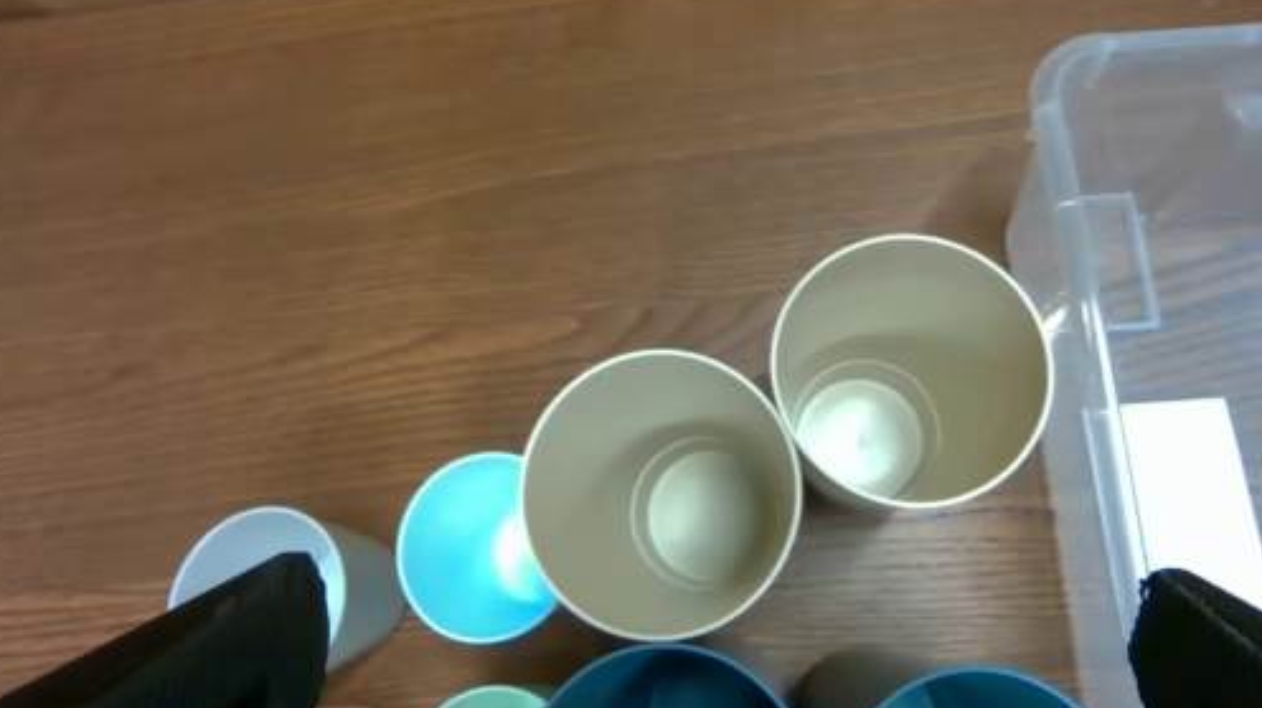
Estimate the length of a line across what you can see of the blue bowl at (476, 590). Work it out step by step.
Real size ≈ 7.6 cm
Opposite edges: (448, 466), (490, 643)
Apparent size = √((490 − 448)² + (643 − 466)²) = 182 px
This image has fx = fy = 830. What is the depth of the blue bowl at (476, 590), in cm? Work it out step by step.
Depth = focal length × real size ÷ apparent size = 830 × 7.6 ÷ 182 = 34.7 cm
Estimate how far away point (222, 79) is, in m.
0.524
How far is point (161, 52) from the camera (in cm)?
53.3
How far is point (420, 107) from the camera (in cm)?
50.7
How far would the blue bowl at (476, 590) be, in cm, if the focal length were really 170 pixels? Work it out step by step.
Depth = focal length × real size ÷ apparent size = 170 × 7.6 ÷ 182 = 7.1 cm
